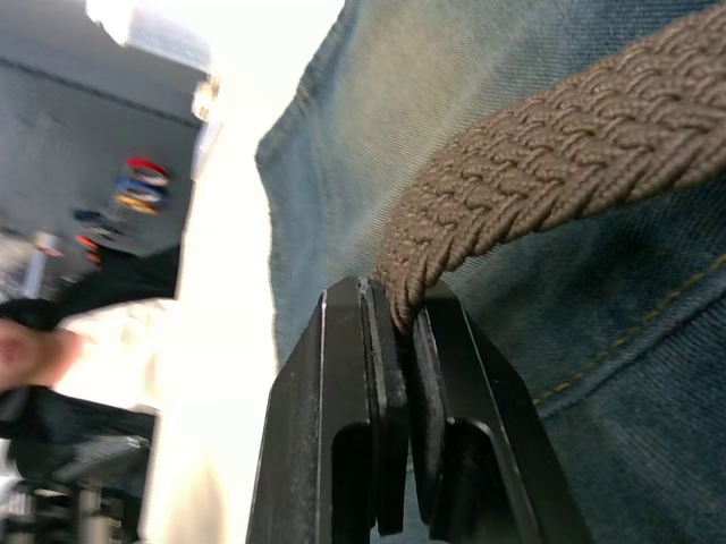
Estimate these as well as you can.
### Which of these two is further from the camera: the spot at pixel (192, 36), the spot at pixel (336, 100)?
the spot at pixel (192, 36)

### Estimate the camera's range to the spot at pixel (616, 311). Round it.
9 centimetres

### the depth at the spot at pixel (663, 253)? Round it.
8 centimetres

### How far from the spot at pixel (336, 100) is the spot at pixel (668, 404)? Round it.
22 centimetres

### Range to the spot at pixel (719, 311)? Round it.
7 centimetres

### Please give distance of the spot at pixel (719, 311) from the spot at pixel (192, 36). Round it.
64 centimetres

